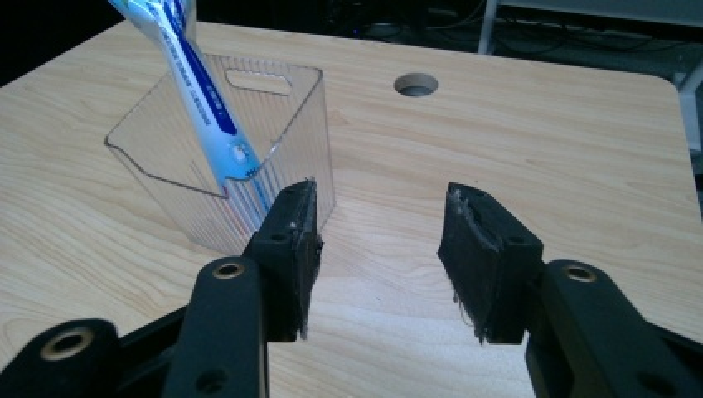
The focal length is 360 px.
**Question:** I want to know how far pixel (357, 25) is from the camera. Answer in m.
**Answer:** 1.800 m

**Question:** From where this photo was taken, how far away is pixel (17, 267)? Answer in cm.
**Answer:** 28.9 cm

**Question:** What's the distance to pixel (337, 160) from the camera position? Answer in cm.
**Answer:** 33.5 cm

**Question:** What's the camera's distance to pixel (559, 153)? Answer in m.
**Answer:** 0.315 m

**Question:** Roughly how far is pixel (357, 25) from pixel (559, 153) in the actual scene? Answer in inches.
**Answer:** 67.3 in

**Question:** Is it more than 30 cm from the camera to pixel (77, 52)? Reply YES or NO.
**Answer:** YES

